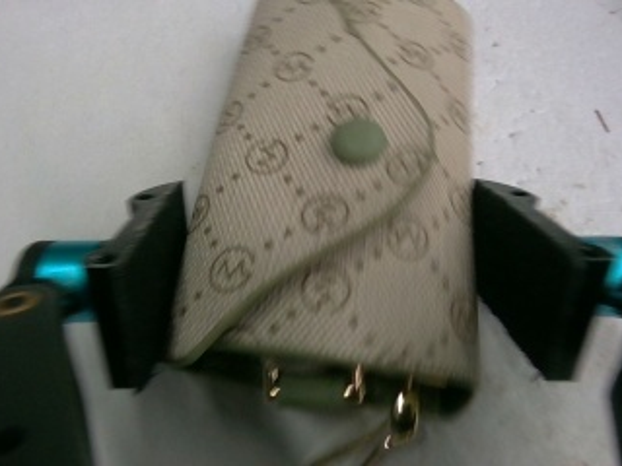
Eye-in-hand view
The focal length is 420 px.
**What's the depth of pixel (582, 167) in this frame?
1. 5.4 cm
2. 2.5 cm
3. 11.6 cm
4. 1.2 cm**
3.

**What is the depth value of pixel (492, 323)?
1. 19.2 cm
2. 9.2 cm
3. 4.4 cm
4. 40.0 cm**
2.

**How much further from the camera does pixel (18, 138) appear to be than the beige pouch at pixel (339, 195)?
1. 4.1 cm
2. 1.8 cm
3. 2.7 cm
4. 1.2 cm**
1.

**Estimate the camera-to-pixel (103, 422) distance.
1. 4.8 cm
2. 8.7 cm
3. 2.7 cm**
2.

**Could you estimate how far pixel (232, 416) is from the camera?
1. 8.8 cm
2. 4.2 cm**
1.

